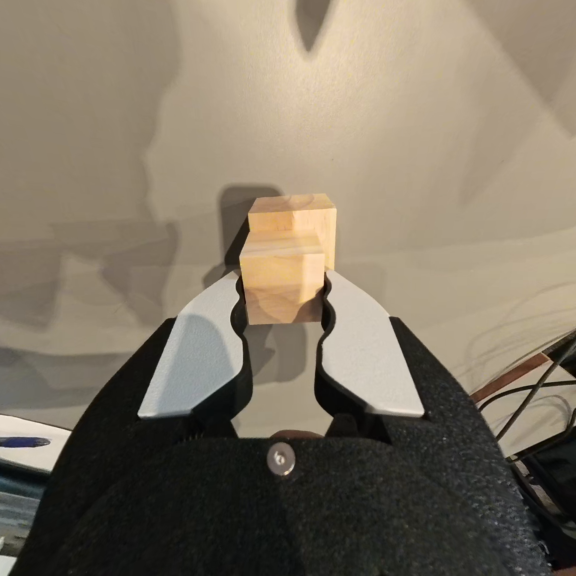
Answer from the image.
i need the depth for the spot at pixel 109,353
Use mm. 256mm
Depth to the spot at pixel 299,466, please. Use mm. 49mm
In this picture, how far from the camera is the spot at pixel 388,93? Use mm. 150mm
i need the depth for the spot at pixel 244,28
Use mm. 135mm
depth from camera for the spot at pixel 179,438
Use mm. 58mm
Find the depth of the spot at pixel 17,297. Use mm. 220mm
